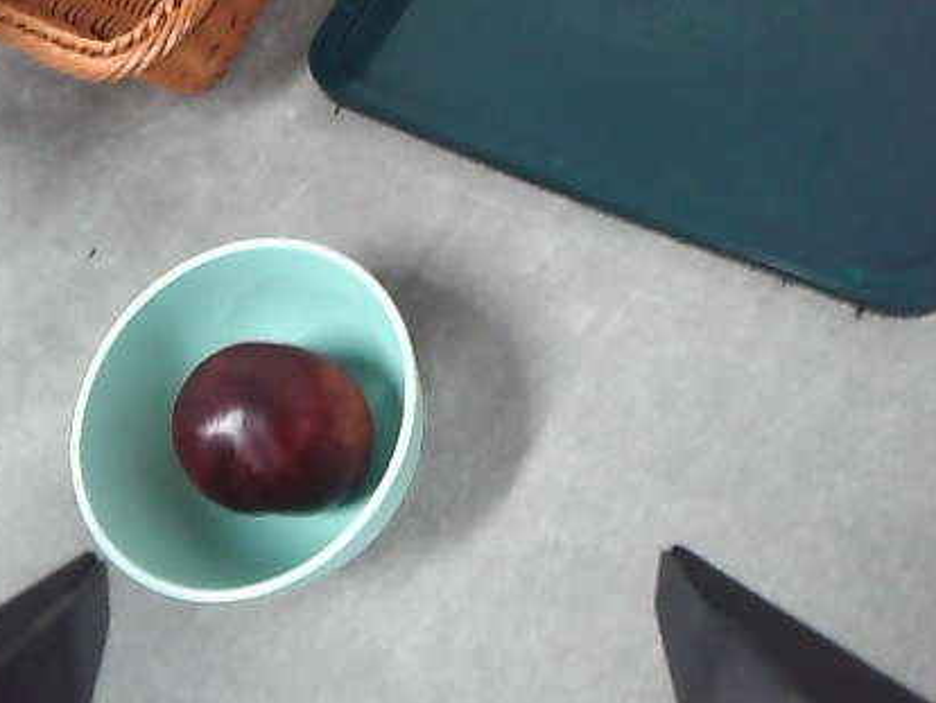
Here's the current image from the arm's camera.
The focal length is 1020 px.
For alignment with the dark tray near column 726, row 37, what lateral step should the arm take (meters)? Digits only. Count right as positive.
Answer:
0.124
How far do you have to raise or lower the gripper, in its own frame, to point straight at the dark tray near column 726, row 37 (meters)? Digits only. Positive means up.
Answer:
0.040
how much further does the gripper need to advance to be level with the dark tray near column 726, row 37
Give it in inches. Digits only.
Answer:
11.0
